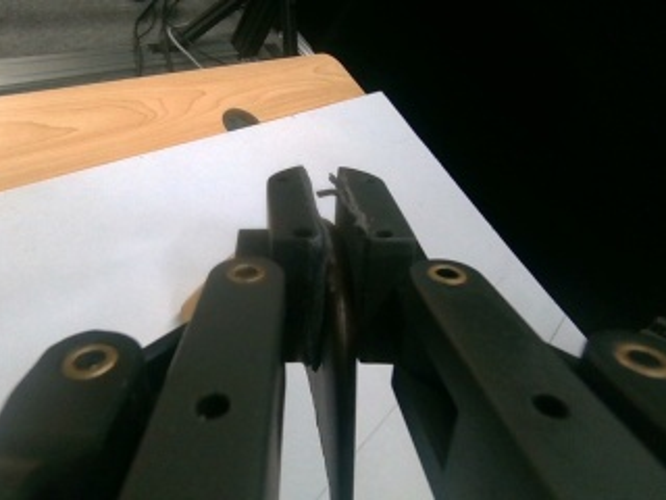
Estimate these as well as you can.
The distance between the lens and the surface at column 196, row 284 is 13.5 inches.
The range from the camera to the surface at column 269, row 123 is 19.1 inches.
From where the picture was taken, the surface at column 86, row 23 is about 50.1 inches away.
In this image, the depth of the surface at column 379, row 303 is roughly 3.6 inches.
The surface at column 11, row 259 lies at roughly 10.8 inches from the camera.
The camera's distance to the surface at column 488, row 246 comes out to 23.9 inches.
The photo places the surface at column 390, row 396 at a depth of 15.5 inches.
